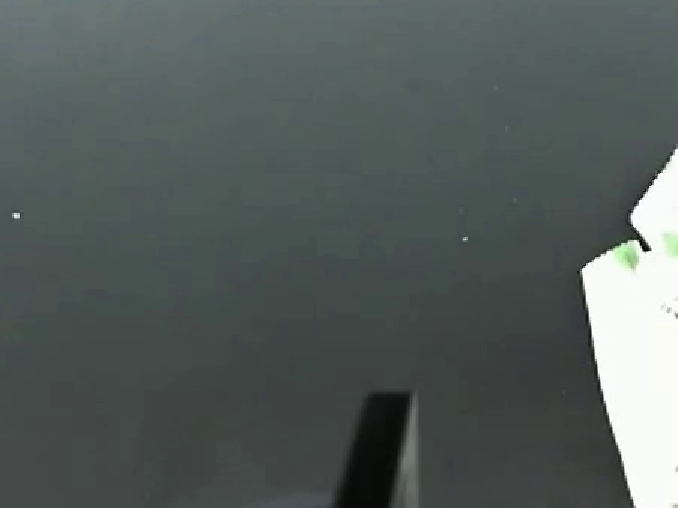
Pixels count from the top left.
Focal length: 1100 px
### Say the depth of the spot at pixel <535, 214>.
Roughly 47.8 cm from the viewpoint.

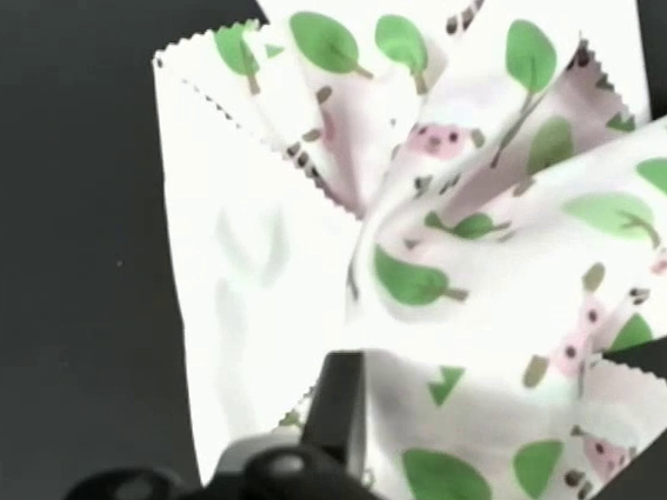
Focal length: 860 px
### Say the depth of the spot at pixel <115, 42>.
Roughly 22.7 cm from the viewpoint.

